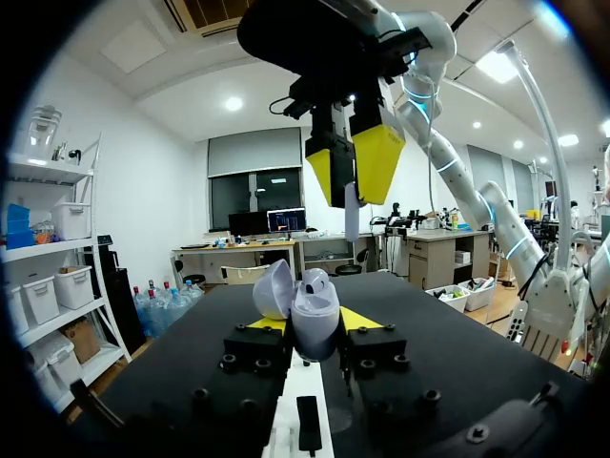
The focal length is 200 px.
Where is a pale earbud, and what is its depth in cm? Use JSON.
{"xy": [351, 212], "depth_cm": 10.1}
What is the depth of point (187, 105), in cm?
167.6
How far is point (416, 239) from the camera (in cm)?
181.3
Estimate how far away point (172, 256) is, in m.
2.203
